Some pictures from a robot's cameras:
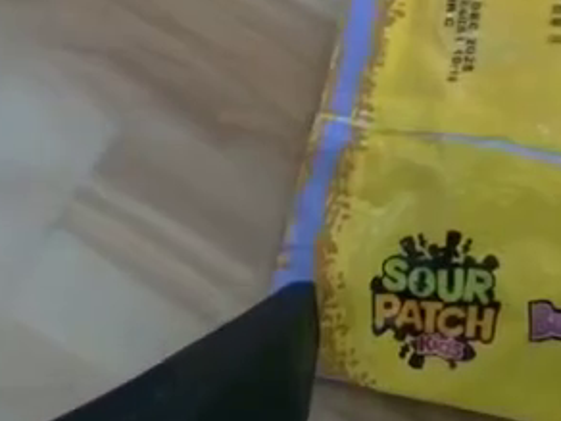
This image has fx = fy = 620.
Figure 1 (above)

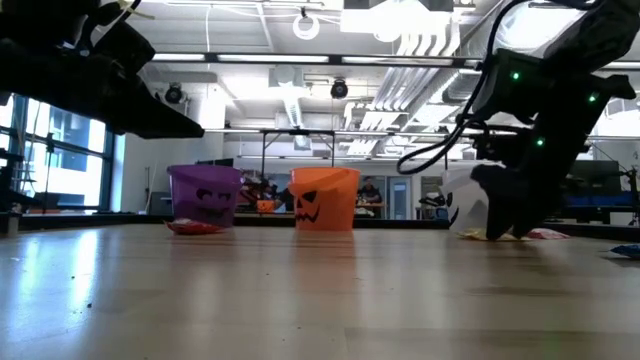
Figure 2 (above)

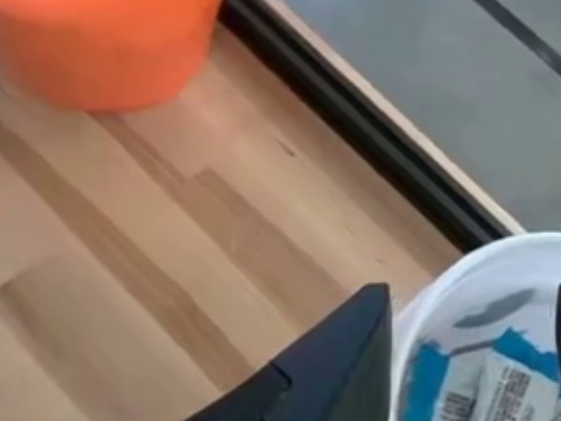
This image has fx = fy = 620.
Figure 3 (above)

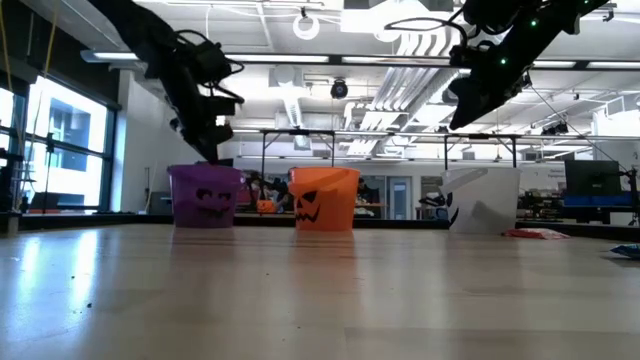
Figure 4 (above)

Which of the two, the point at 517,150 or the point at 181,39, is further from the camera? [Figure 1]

point at 181,39

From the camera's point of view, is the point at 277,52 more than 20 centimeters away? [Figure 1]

no

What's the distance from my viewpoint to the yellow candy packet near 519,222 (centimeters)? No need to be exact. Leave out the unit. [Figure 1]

10

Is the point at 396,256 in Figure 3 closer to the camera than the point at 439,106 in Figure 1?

no

